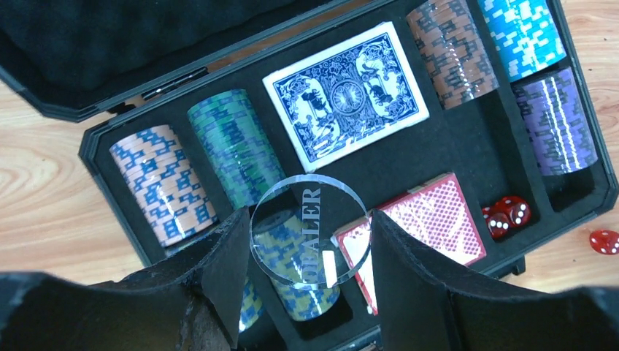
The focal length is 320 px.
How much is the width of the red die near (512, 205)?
Roughly 0.9 inches.

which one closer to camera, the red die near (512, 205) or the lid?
The lid.

